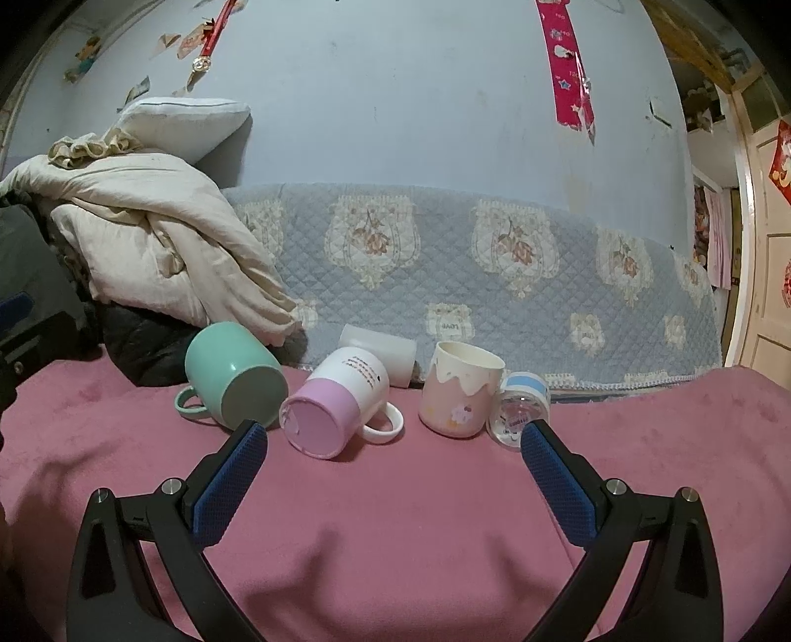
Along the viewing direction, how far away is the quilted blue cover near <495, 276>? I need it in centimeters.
56cm
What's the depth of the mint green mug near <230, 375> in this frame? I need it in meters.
0.23m
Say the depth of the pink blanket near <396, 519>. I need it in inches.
8in
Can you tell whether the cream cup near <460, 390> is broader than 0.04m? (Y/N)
Y
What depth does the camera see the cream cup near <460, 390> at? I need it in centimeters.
31cm
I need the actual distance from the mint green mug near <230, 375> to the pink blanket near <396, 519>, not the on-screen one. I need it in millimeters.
174mm
